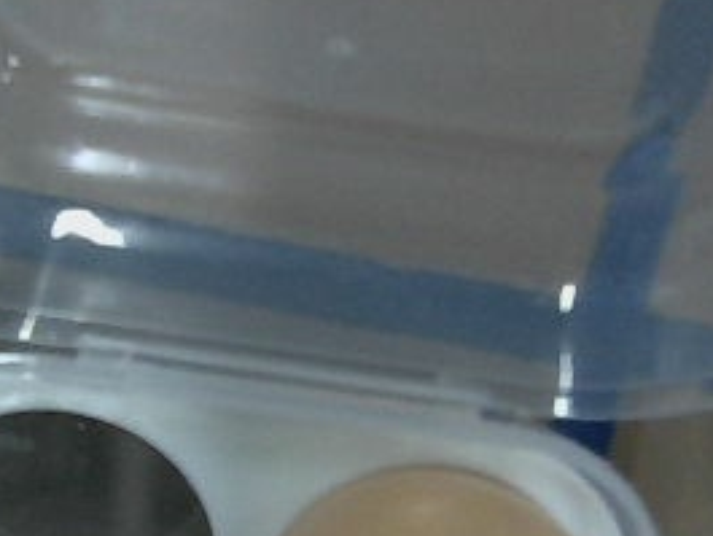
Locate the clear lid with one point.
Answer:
(337, 28)

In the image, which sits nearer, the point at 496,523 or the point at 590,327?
the point at 496,523

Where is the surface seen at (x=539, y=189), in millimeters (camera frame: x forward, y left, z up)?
(183, -26, 11)

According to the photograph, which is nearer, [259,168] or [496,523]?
[496,523]

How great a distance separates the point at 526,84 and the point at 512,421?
0.173 feet

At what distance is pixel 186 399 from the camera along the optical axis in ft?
0.48

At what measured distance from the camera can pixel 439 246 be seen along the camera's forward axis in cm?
18.2

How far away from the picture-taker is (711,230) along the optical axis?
0.617 ft

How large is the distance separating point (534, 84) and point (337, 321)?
4.4 cm

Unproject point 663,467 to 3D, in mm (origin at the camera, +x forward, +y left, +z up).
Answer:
(191, -46, -30)

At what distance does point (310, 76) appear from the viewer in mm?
177

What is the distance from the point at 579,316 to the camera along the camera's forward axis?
187mm

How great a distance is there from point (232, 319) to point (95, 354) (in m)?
0.04

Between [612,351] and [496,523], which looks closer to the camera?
[496,523]

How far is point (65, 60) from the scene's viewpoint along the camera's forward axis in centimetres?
17.2

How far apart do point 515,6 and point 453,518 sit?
7.7 centimetres

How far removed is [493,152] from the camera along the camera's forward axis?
0.18 metres

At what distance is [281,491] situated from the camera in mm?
151
